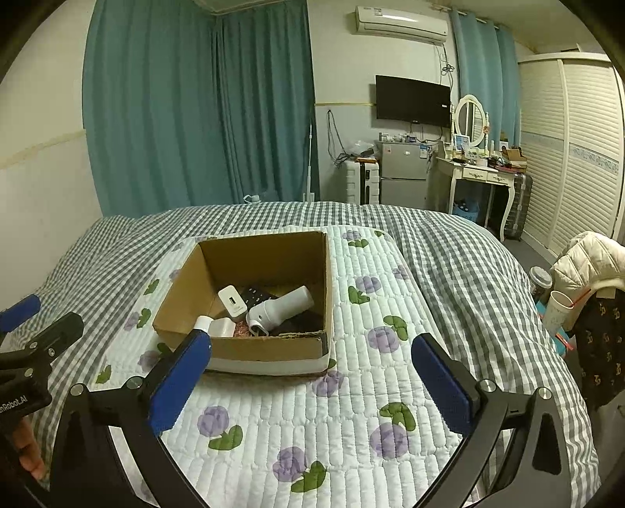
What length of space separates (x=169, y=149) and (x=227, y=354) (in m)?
1.597

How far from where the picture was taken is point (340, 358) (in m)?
0.308

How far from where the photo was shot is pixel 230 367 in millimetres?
277

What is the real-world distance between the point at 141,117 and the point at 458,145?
2.479m

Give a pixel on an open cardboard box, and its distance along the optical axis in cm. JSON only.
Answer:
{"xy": [270, 348], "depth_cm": 24.4}

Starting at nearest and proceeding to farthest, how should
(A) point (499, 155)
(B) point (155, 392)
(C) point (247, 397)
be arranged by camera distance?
1. (B) point (155, 392)
2. (C) point (247, 397)
3. (A) point (499, 155)

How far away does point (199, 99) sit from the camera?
1.535 metres

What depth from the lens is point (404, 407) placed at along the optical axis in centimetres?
22.9

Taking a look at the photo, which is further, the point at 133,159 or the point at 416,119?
the point at 416,119

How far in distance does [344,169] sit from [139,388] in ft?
6.531

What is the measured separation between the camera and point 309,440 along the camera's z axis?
0.222 meters

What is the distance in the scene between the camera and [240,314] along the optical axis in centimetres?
33.6

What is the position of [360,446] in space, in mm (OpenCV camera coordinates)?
(53, 204, 205)

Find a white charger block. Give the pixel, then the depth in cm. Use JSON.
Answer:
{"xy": [233, 303], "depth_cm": 34.4}

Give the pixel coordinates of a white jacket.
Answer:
(586, 262)

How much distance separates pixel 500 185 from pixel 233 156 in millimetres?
2705

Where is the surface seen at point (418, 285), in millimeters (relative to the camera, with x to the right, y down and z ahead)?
(187, 40, 396)

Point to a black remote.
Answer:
[256,297]

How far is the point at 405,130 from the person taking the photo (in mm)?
1881

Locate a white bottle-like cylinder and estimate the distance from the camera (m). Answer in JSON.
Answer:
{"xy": [281, 311], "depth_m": 0.329}

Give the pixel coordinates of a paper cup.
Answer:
(559, 313)

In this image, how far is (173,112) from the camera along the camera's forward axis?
1.246 metres

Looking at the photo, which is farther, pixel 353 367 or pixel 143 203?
pixel 143 203
